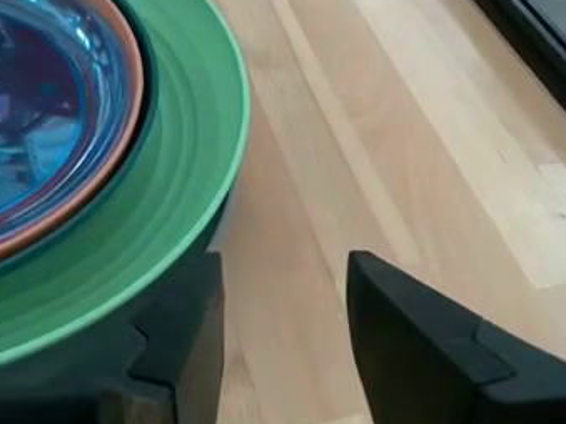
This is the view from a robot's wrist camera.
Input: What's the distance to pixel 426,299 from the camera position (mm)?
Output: Looks like 85mm.
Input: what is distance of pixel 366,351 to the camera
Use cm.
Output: The camera is 9.4cm from pixel 366,351.
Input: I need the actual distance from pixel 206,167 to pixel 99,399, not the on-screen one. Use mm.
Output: ~186mm
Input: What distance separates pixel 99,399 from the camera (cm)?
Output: Around 3.5cm.
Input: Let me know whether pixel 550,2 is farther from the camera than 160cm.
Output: yes
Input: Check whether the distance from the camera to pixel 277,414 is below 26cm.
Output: yes
